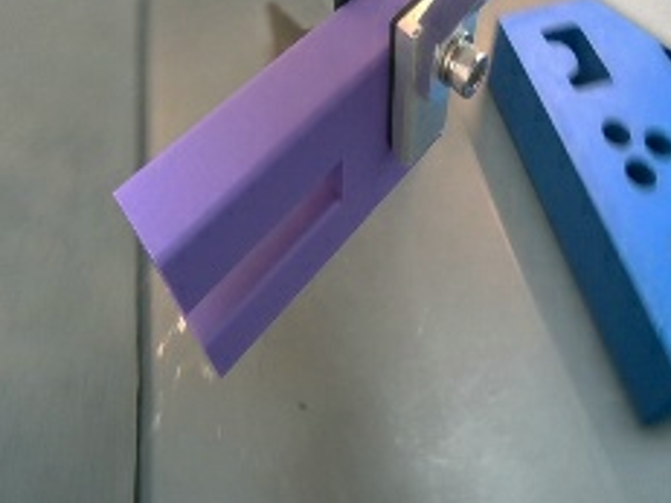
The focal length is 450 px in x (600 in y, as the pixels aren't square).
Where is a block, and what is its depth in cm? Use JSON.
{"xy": [245, 207], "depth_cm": 10.5}
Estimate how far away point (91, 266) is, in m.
0.279
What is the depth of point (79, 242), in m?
0.280
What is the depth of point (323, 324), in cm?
29.1
